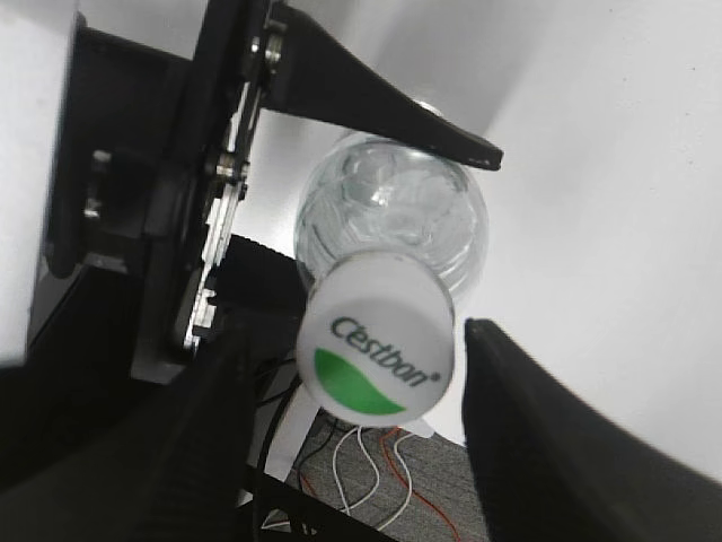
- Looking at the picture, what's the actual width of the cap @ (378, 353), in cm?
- 3.0cm.
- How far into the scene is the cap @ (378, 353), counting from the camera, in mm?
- 101mm.
